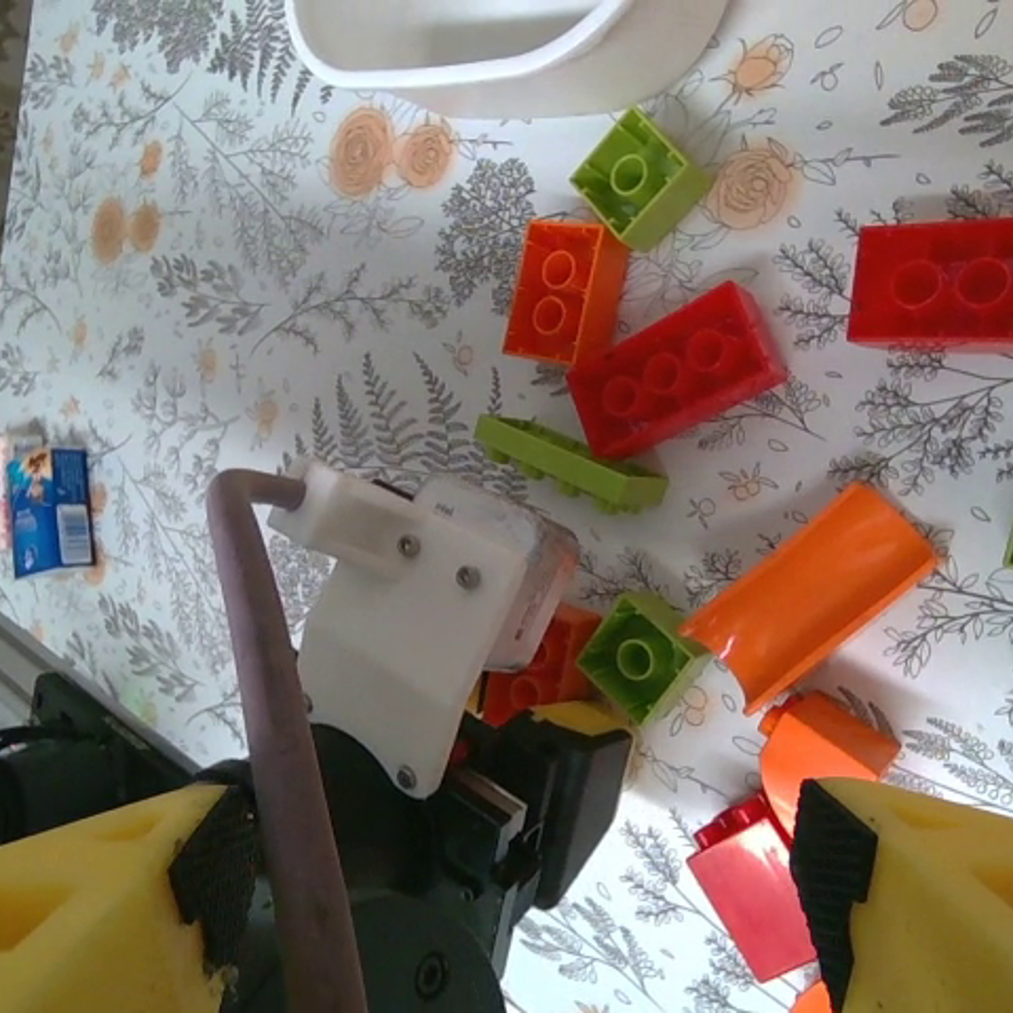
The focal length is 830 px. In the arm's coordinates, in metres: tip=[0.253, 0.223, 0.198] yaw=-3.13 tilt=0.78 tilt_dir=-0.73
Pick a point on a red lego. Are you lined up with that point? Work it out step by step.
Red lego: pixel (946, 285)
Spot straight below the gripper: (886, 650)
Offset right in the image ~ 0.024 m
Offset up in the image ~ 0.099 m
Image right, in the arm's axes = (cos(yaw), sin(yaw)) = (cos(-3.13), sin(-3.13)) = (-1.000, -0.012)
Image up, in the arm's axes = (-sin(yaw), cos(yaw)) = (0.012, -1.000)
Move = offset right * image right + offset up * image up = 0.024 * (-1.000, -0.012) + 0.099 * (0.012, -1.000) = (-0.023, -0.099) m
New position = tip + move = (0.253, 0.223) + (-0.023, -0.099) = (0.230, 0.124) m
Distance to move = sqrt((-0.023)**2 + (-0.099)**2) = 0.102 m
Lined up (within 0.02 m)? 0.102 >= 0.02, so no
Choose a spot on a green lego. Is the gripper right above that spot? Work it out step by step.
Green lego: pixel (638, 180)
Spot straight below the gripper: (886, 650)
Offset right in the image ~ -0.069 m
Offset up in the image ~ 0.156 m
Image right, in the arm's axes = (cos(yaw), sin(yaw)) = (cos(-3.13), sin(-3.13)) = (-1.000, -0.012)
Image up, in the arm's axes = (-sin(yaw), cos(yaw)) = (0.012, -1.000)
Move = offset right * image right + offset up * image up = -0.069 * (-1.000, -0.012) + 0.156 * (0.012, -1.000) = (0.071, -0.155) m
New position = tip + move = (0.253, 0.223) + (0.071, -0.155) = (0.324, 0.068) m
Distance to move = sqrt(0.071**2 + (-0.155)**2) = 0.170 m
Lined up (within 0.02 m)? 0.170 >= 0.02, so no
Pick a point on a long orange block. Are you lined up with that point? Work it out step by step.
Long orange block: pixel (773, 623)
Spot straight below the gripper: (886, 650)
Offset right in the image ~ -0.025 m
Offset up in the image ~ 0.008 m
Image right, in the arm's axes = (cos(yaw), sin(yaw)) = (cos(-3.13), sin(-3.13)) = (-1.000, -0.012)
Image up, in the arm's axes = (-sin(yaw), cos(yaw)) = (0.012, -1.000)
Move = offset right * image right + offset up * image up = -0.025 * (-1.000, -0.012) + 0.008 * (0.012, -1.000) = (0.025, -0.008) m
New position = tip + move = (0.253, 0.223) + (0.025, -0.008) = (0.278, 0.215) m
Distance to move = sqrt(0.025**2 + (-0.008)**2) = 0.026 m
Lined up (within 0.02 m)? 0.026 >= 0.02, so no
